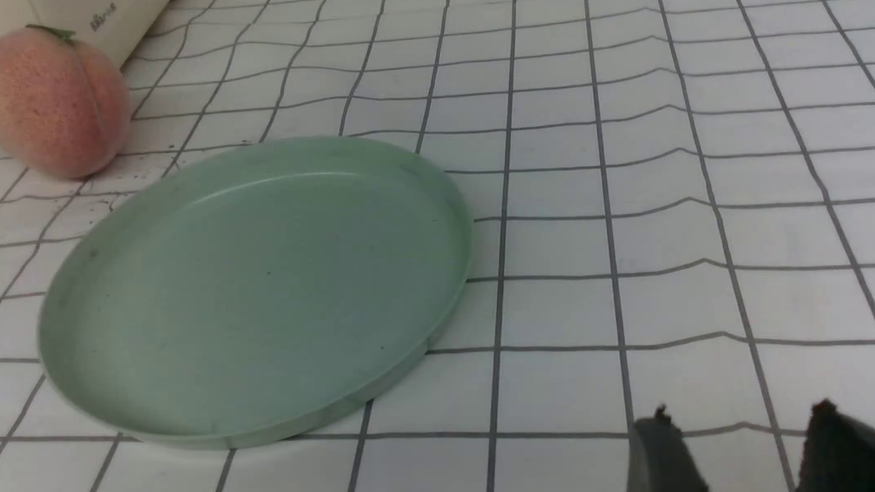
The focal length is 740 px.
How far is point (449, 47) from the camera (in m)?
0.487
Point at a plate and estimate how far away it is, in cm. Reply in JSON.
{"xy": [251, 301], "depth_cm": 32.8}
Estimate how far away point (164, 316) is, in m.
0.329
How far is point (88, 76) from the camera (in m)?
0.397
